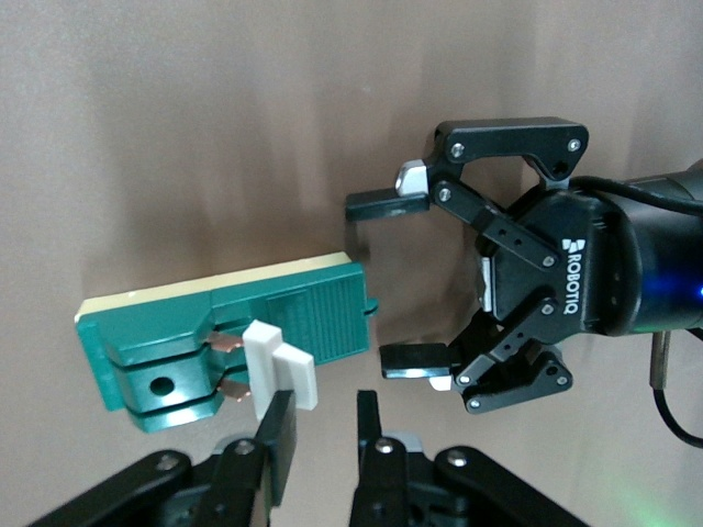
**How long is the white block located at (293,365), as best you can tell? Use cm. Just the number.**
2.4

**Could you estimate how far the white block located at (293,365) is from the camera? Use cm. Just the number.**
15.5

